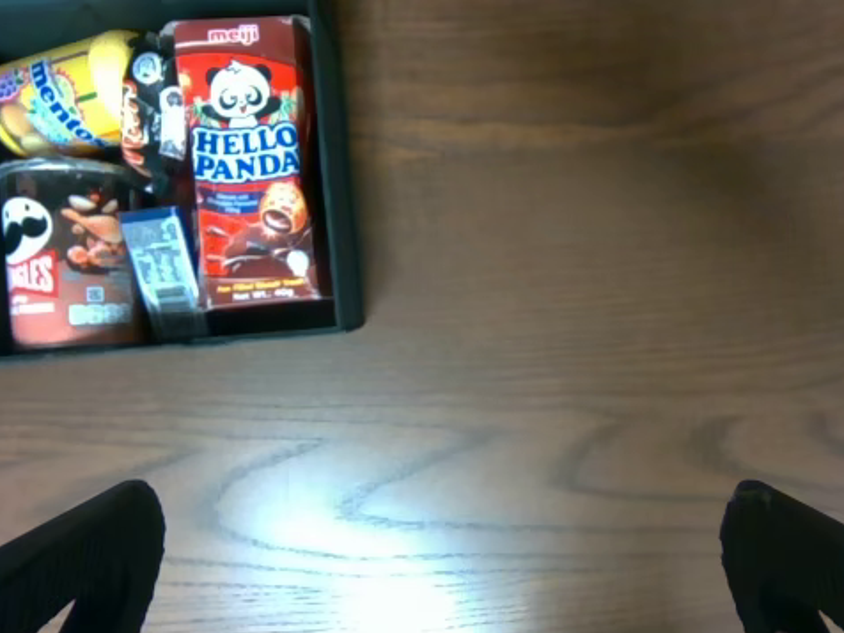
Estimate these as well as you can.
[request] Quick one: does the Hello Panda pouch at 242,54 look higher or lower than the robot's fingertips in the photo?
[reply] Higher
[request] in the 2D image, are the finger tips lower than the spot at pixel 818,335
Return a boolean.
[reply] True
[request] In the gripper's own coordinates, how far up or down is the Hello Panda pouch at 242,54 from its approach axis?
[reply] 7.2 centimeters up
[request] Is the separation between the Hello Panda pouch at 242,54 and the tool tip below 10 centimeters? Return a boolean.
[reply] False
